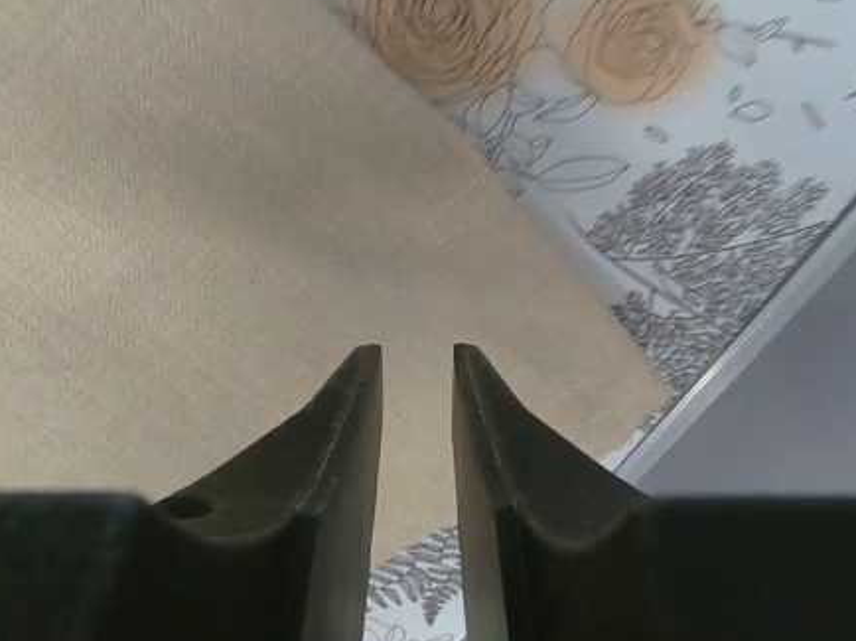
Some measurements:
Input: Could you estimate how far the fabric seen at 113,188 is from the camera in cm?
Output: 16.6
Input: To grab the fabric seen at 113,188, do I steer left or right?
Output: left
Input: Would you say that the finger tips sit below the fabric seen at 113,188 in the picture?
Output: yes
